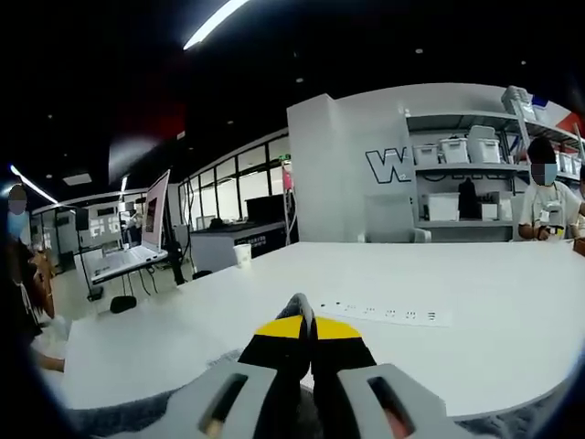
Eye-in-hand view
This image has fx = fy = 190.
Query: In this picture, how far from the camera is the spot at pixel [257, 150]?
Result: 3.96 m.
Query: Distance of the spot at pixel [433, 234] from the lens?
Result: 2.04 m.
Query: how far away is the spot at pixel [172, 209] from the camera in this shot
Result: 4.81 m.
